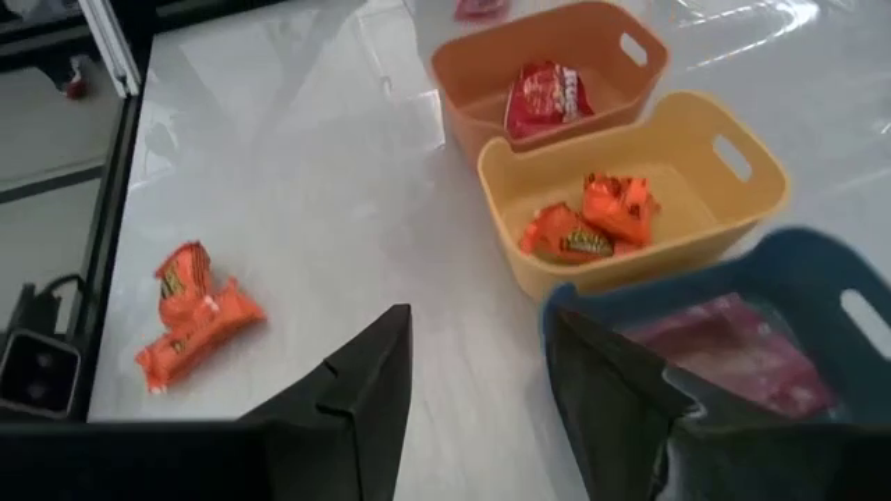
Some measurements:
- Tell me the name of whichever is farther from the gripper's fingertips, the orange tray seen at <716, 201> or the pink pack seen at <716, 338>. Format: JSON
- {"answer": "orange tray"}
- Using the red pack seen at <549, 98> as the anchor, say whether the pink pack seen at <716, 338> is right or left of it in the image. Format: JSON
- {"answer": "right"}
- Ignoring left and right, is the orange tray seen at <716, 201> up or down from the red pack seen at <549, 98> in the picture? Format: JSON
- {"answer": "down"}
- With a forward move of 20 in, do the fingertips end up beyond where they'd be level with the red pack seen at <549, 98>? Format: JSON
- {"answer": true}
